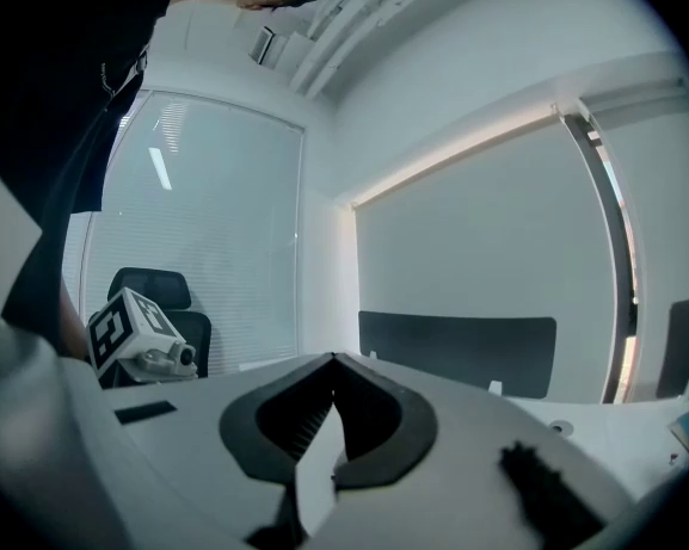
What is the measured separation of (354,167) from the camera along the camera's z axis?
3.487 feet

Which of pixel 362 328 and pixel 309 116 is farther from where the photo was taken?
pixel 309 116

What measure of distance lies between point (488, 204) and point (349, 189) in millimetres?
801

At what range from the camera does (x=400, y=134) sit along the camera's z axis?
2.498ft

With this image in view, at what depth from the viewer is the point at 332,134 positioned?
128.6 cm

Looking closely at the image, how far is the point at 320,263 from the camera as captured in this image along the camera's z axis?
44.52 inches

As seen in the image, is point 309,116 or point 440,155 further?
point 309,116

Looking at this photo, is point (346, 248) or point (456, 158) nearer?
point (456, 158)

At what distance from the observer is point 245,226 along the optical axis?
0.880 m

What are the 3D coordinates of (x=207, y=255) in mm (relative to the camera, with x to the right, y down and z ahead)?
(-682, -88, 755)

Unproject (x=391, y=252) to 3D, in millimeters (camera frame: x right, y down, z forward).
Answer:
(265, -127, 999)

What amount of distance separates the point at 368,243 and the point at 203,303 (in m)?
0.996

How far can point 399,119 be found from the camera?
2.505 ft

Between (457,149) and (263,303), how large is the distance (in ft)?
4.131

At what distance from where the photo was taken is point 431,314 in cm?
79.6

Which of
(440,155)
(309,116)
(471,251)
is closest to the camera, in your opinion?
(471,251)

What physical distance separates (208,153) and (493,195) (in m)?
1.452

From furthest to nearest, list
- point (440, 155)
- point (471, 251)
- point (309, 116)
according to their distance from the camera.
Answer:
point (309, 116), point (440, 155), point (471, 251)

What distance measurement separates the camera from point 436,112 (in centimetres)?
59.1

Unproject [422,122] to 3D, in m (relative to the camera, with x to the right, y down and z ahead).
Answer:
(0.379, -0.722, 0.655)

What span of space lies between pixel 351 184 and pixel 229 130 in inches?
34.66

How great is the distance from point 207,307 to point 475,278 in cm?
121.0

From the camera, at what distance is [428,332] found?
0.614m
